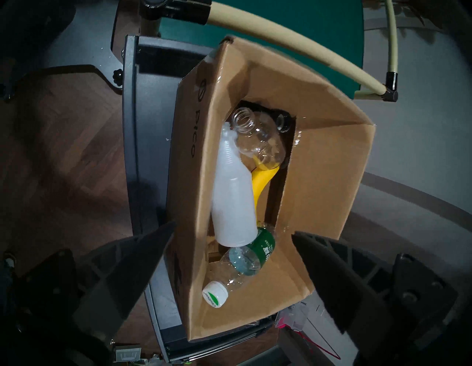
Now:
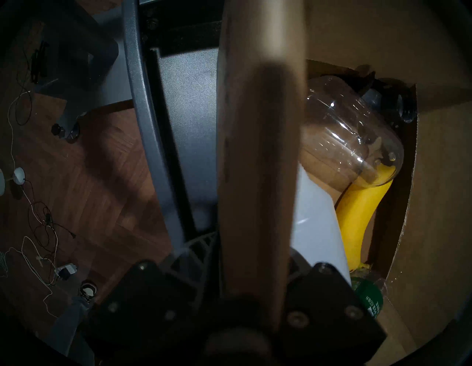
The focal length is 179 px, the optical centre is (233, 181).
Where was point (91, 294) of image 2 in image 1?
[12, 264]
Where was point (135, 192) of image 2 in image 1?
[56, 161]
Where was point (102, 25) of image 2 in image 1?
out of view
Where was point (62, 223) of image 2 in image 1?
out of view
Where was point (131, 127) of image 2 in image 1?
[64, 93]
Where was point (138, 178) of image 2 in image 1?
[61, 147]
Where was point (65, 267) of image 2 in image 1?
out of view
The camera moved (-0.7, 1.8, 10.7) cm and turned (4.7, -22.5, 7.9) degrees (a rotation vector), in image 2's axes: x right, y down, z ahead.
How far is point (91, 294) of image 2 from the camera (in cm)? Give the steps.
In image 1: (12, 264)
Lens distortion: too large to triangulate
Estimated depth ~ 103.7 cm
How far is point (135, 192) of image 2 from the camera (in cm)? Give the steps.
In image 1: (56, 161)
Lens distortion: too large to triangulate
Estimated depth ~ 98.8 cm
